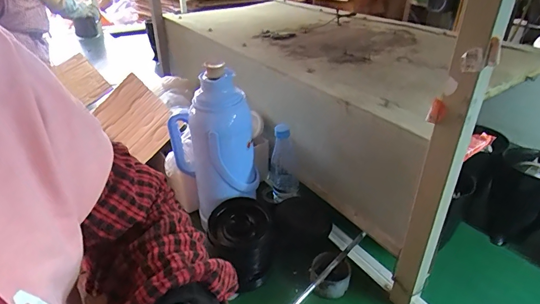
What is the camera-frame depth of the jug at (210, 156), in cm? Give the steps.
Edge pixels: (224, 63), (205, 230)
True size parallel to the image plane ≈ 33.7 cm
Size in the image = √((224 − 205)² + (230 − 63)²) = 168 px
Focal length ≈ 370 px
Distance = focal length × true size / size in the image = 370 × 33.7 / 168 = 74.2 cm
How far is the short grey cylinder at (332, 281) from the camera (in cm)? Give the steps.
Edge pixels: (330, 251), (330, 299)
True size parallel to the image plane ≈ 9.4 cm
Size in the image = 299 − 251 = 48 px
Distance = focal length × true size / size in the image = 370 × 9.4 / 48 = 72.5 cm
